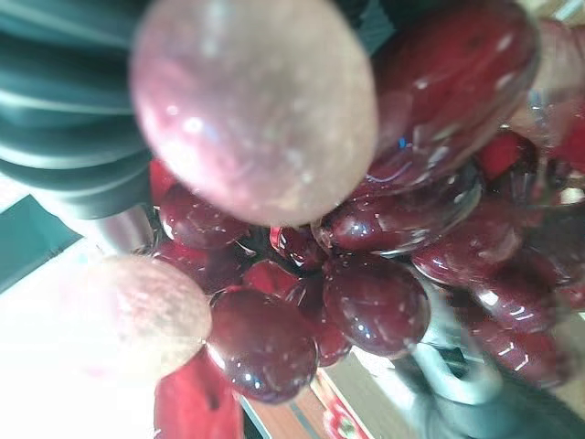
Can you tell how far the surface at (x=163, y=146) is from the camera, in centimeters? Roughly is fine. 6 cm.
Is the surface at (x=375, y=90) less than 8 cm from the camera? Yes.
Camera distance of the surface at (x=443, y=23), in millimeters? 61 mm.
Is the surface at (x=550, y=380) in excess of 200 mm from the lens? No.
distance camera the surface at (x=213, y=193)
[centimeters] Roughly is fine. 7 cm.
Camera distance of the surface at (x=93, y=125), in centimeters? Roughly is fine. 6 cm.
